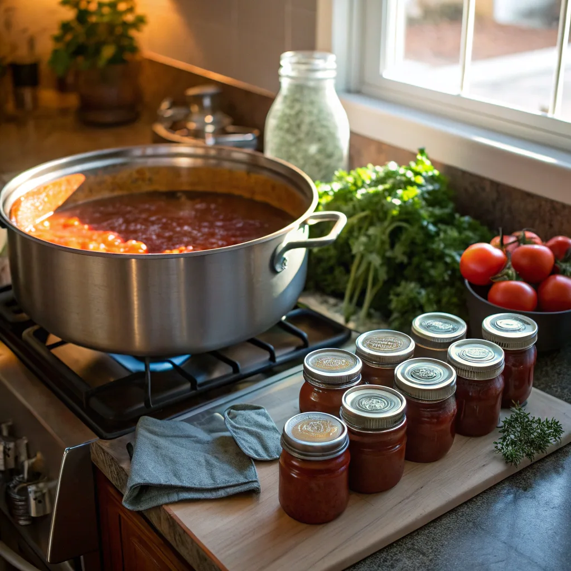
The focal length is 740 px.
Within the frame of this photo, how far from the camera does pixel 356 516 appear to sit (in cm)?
89

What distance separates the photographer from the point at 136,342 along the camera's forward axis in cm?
103

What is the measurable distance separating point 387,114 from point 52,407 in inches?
37.8

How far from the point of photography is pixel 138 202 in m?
1.46

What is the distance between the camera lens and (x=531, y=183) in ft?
4.49

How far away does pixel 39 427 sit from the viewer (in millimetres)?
1109

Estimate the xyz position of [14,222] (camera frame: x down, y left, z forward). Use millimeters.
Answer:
(-95, 409, 1116)

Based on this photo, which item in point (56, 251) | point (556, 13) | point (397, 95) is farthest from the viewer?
point (397, 95)

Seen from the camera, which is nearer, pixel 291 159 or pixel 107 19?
pixel 291 159

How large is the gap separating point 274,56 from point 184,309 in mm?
1127

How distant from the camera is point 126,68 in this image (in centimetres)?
242

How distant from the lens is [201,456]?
3.18ft

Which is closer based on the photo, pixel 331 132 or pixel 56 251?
pixel 56 251

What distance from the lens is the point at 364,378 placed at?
1.03m

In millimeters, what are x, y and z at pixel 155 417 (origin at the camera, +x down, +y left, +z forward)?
(194, 190, 1083)

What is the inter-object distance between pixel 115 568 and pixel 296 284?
52 centimetres

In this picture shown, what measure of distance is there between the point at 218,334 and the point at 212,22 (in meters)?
1.40

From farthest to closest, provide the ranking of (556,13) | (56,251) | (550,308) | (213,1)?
(213,1) → (556,13) → (550,308) → (56,251)

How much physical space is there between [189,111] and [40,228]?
0.86 meters

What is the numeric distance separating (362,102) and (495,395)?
3.03 ft

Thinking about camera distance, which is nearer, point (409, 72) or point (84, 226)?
point (84, 226)

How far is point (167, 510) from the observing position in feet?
2.94

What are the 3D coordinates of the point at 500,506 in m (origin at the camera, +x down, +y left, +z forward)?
(0.27, -0.27, 0.92)
